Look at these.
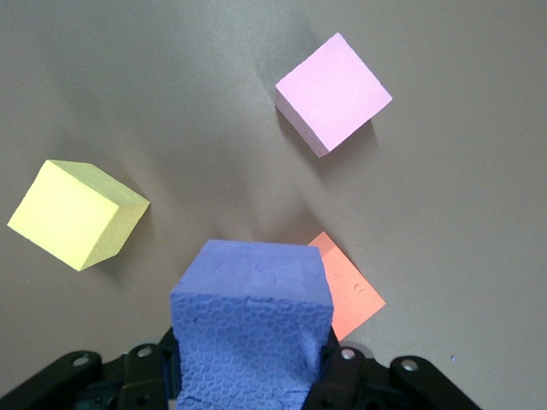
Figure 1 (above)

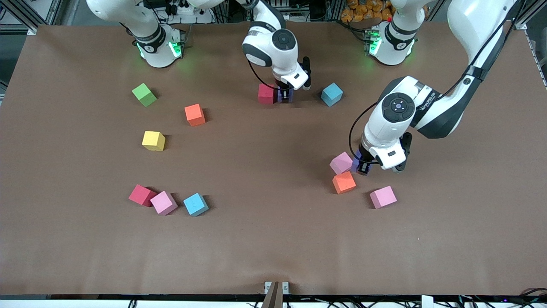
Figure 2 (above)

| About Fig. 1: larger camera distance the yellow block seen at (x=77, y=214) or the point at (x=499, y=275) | point at (x=499, y=275) |
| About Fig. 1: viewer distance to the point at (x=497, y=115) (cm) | 29.6 |
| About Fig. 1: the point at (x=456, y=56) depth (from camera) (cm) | 29.1 |
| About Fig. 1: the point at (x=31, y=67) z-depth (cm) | 29.2 |
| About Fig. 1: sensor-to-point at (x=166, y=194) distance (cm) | 30.2 |
